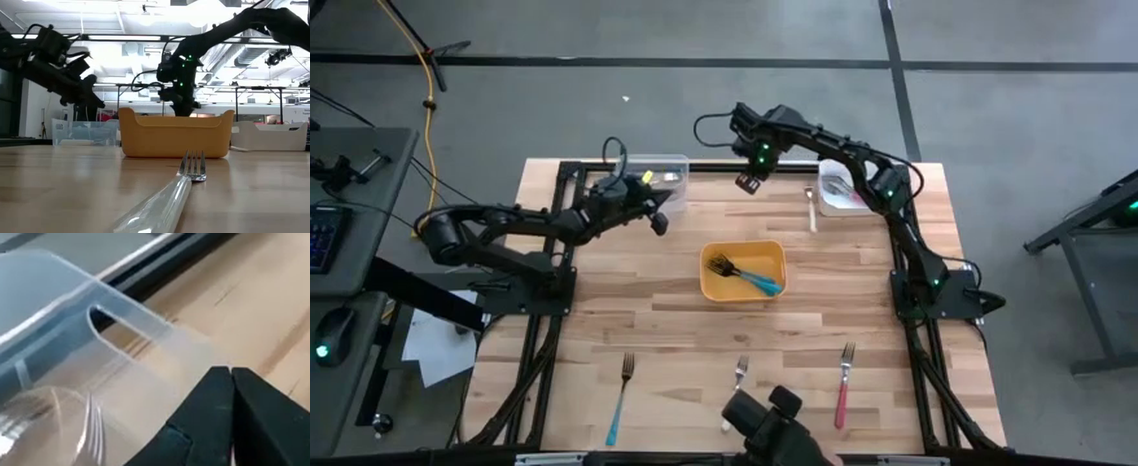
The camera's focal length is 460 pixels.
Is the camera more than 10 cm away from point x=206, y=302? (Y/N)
Y.
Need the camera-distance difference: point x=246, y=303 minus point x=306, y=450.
23.6 cm.
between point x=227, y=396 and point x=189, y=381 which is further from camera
Point x=189, y=381.
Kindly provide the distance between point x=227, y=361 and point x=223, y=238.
12.1 cm.
